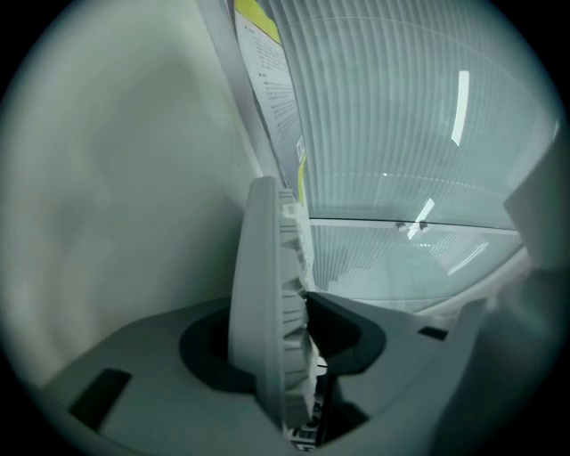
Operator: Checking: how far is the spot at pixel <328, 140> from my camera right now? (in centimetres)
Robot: about 27.3cm
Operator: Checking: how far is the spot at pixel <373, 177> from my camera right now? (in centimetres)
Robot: about 31.1cm
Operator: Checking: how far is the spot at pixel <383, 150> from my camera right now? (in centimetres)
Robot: about 25.1cm
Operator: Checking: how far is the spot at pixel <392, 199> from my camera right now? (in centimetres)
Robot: about 34.1cm
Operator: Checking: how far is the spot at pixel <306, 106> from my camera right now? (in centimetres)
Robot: about 22.7cm
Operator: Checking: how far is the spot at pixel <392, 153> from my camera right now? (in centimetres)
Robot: about 24.8cm
